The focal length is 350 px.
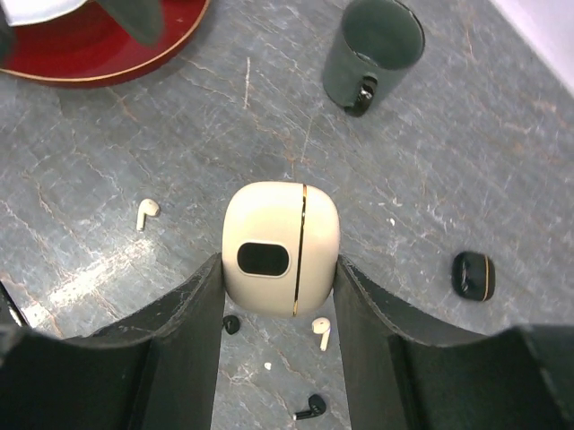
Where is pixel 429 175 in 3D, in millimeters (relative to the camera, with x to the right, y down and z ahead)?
(172, -49, 419)

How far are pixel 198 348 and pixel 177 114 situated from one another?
33.6 centimetres

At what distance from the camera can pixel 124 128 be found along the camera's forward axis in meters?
0.37

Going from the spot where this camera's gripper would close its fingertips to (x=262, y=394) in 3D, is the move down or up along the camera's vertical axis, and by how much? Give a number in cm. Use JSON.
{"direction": "down", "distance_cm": 14.8}

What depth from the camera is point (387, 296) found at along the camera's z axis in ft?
0.33

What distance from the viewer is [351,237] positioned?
38.2 centimetres

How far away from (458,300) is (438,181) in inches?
5.50

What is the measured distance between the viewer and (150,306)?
93mm

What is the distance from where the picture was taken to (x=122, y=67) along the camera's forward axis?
37.7cm

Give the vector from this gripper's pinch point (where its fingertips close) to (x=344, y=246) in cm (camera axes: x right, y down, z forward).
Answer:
(6.6, 1.3, 23.0)

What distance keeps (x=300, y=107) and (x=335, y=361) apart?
28.2 cm

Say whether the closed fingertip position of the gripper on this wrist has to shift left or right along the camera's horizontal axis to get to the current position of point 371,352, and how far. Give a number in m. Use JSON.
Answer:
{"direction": "right", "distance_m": 0.023}

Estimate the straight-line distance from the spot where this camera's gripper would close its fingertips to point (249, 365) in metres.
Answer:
0.22

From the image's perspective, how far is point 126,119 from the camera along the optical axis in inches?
14.59

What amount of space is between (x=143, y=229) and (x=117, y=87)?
0.532 ft

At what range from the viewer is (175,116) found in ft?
1.25

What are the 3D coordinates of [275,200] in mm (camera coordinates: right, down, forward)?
(-3, -6, 127)

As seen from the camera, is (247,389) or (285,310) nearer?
(285,310)

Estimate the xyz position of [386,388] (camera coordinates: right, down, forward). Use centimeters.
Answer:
(2.1, 3.6, 7.3)

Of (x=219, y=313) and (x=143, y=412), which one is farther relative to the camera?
(x=219, y=313)

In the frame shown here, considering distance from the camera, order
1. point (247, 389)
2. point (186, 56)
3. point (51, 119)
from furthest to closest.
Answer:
1. point (186, 56)
2. point (51, 119)
3. point (247, 389)

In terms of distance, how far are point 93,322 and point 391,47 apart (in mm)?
418

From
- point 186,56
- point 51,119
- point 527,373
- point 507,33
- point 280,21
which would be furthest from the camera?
point 507,33

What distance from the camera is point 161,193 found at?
0.36 m

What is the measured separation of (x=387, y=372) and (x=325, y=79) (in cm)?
39.3

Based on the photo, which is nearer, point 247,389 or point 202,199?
point 247,389

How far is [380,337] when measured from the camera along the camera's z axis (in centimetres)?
7.6
